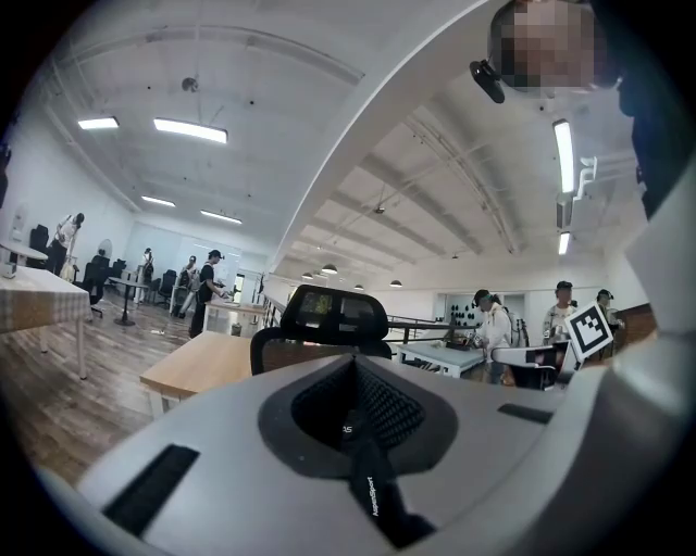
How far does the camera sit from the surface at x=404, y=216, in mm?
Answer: approximately 4358 mm
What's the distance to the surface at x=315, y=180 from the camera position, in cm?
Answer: approximately 135.0 cm
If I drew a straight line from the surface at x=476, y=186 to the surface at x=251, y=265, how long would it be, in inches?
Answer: approximately 271.2 in
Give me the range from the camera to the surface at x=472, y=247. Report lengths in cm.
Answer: approximately 464.2 cm
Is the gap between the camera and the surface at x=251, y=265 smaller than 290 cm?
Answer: nope
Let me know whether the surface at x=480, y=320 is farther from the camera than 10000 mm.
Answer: nope
